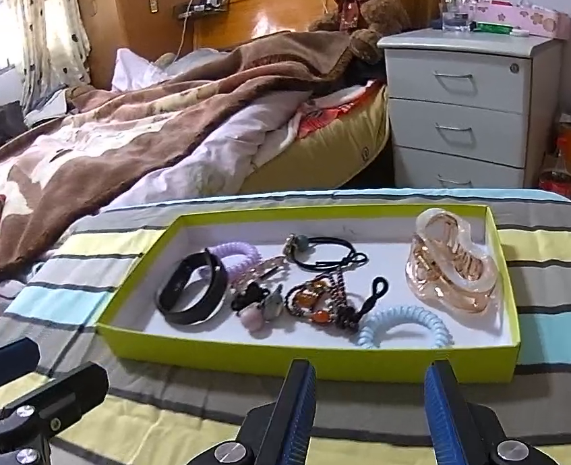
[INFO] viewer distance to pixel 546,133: 39 inches
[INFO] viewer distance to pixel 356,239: 14 inches
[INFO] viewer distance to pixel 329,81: 43 inches
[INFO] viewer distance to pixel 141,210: 20 inches
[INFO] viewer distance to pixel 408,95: 40 inches
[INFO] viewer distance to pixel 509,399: 8 inches
